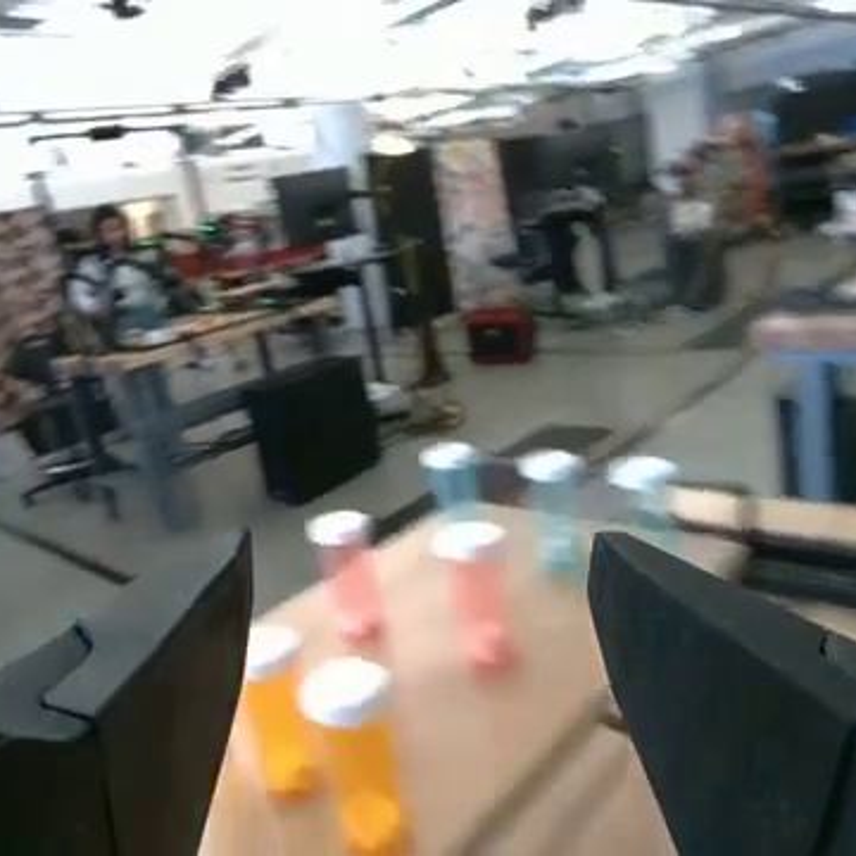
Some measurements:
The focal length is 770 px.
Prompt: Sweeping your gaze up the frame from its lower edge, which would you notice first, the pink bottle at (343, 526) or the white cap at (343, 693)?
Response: The white cap

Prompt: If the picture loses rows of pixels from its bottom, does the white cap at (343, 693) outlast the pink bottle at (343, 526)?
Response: No

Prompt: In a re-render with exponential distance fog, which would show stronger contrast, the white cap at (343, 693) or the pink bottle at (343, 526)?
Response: The white cap

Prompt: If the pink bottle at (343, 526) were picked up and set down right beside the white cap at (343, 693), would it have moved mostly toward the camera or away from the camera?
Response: Toward the camera

